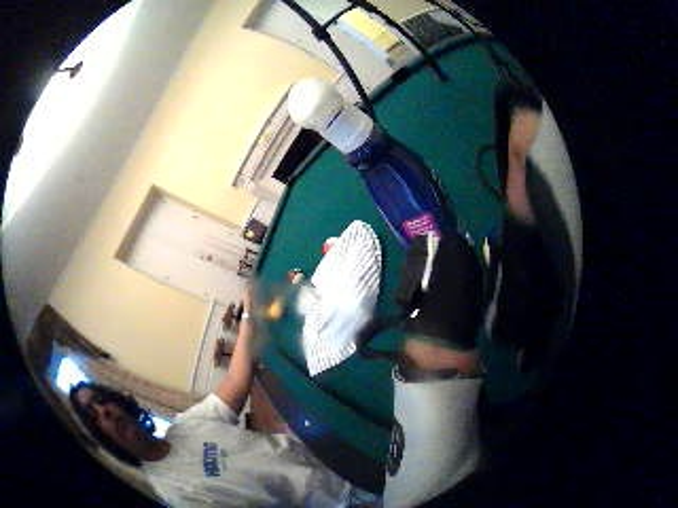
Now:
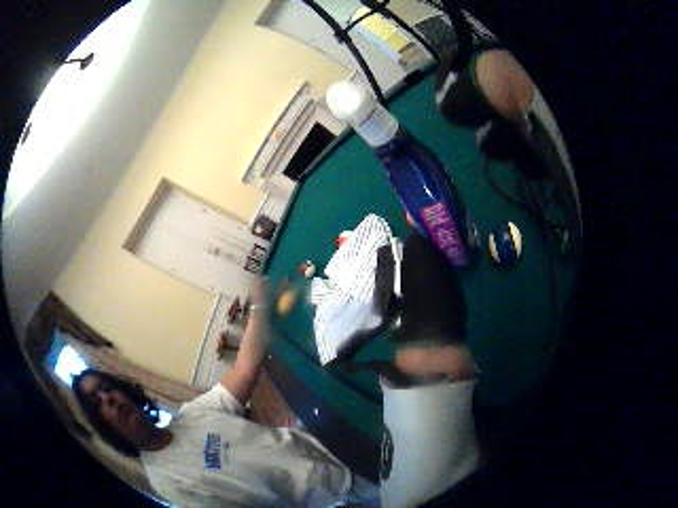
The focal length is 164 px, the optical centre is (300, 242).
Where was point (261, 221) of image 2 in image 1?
[252, 225]
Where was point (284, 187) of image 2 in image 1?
[274, 190]
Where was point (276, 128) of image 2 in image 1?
[264, 130]
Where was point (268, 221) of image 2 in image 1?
[258, 225]
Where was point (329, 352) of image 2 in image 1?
[318, 362]
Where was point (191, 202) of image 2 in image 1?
[182, 208]
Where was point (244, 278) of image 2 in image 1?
[237, 283]
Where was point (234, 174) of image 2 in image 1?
[223, 179]
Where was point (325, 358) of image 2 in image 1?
[315, 369]
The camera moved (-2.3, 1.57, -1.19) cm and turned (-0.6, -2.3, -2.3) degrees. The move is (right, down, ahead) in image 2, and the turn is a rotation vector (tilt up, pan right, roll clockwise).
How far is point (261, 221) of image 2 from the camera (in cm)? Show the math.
Same point in image 1: (252, 225)
Lens distortion: small
With the camera's turn undone = (252, 225) rotated by (0.6, 2.3, 2.3) degrees = (260, 222)
Shift in x = 260 - 261 = -1 px, too small to triangulate
Estimated depth ≈ 292.2 cm
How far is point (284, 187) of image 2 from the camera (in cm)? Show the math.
Same point in image 1: (274, 190)
Lens distortion: small
With the camera's turn undone = (274, 190) rotated by (0.6, 2.3, 2.3) degrees = (283, 188)
Shift in x = 283 - 284 = -1 px, too small to triangulate
Estimated depth ≈ 309.7 cm
